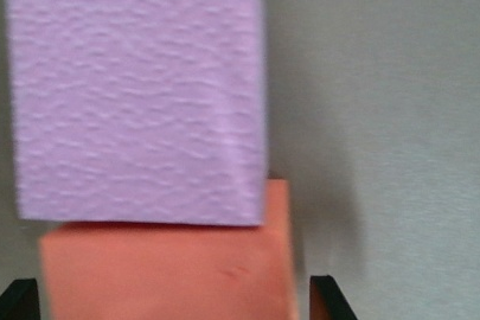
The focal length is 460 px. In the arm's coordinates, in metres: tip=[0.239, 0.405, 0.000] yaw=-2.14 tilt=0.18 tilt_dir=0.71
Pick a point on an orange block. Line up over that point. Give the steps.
Orange block: at (168, 315)
Where the gripper would land: (175, 282)
Error right in the picture ≈ 0.010 m
Error up in the picture ≈ 0.012 m (measured in the arm's xy plane; from this camera angle, the point appears below the landing spot)
Picture right, in the arm's axes = (cos(yaw), sin(yaw)) = (cos(-2.14), sin(-2.14)) = (-0.539, -0.842)
Picture up, in the arm's axes = (-sin(yaw), cos(yaw)) = (0.842, -0.539)
Move = error right × picture right + error up × picture up = 0.010 × (-0.539, -0.842) + 0.012 × (0.842, -0.539) = (0.005, -0.015) m
Target = tip + move = (0.239, 0.405) + (0.005, -0.015) = (0.244, 0.390) m
Distance to move = √(0.005² + (-0.015)²) = 0.016 m
Lined up before the move (within 0.02 m)? 0.016 < 0.02, so yes
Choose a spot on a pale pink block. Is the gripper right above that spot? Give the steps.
Pale pink block: at (134, 91)
Where the gripper would land: (175, 282)
Error right in the picture ≈ 0.005 m (measured in the arm's xy plane; from this camera angle, the point appears left of the landing spot)
Error up in the picture ≈ 0.068 m
Picture right, in the arm's axes = (cos(yaw), sin(yaw)) = (cos(-2.14), sin(-2.14)) = (-0.539, -0.842)
Picture up, in the arm's axes = (-sin(yaw), cos(yaw)) = (0.842, -0.539)
Move = error right × picture right + error up × picture up = 0.005 × (-0.539, -0.842) + 0.068 × (0.842, -0.539) = (0.055, -0.041) m
Target = tip + move = (0.239, 0.405) + (0.055, -0.041) = (0.294, 0.364) m
Distance to move = √(0.055² + (-0.041)²) = 0.069 m
Lined up (within 0.02 m)? 0.069 ≥ 0.02, so no
